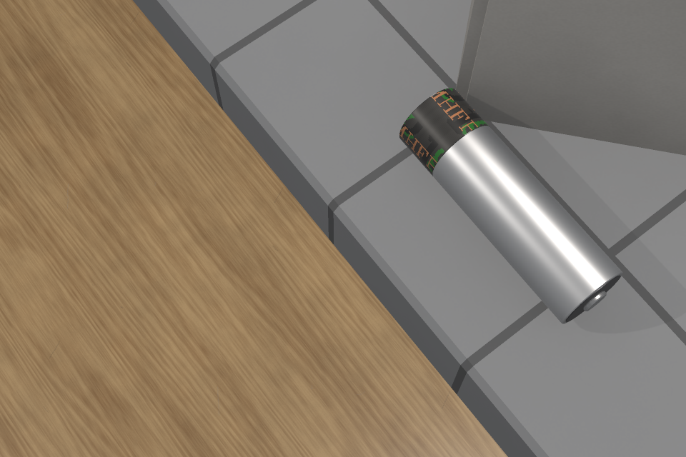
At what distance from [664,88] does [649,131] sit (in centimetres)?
2.3

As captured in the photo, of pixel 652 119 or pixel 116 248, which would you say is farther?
pixel 116 248

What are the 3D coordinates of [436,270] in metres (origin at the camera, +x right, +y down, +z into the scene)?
(0.026, 0.012, 0.294)

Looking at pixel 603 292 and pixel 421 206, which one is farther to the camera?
pixel 421 206

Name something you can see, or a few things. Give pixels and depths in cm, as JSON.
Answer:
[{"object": "battery", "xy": [509, 205], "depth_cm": 27.9}]

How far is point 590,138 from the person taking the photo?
309mm

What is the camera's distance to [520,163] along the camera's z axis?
0.287 metres

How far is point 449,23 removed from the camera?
0.324 metres

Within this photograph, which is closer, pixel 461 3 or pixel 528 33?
pixel 528 33

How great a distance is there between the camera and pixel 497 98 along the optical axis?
0.298 m

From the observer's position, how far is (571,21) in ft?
0.847

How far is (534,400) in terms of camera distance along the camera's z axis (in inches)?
11.02

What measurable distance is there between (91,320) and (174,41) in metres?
0.728

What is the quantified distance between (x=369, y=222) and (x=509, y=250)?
42 mm

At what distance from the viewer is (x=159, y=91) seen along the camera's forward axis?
1126 mm

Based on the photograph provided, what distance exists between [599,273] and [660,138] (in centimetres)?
5.4

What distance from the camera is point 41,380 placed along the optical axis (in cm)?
100.7

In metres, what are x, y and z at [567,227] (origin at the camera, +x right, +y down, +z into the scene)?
(0.059, 0.000, 0.277)
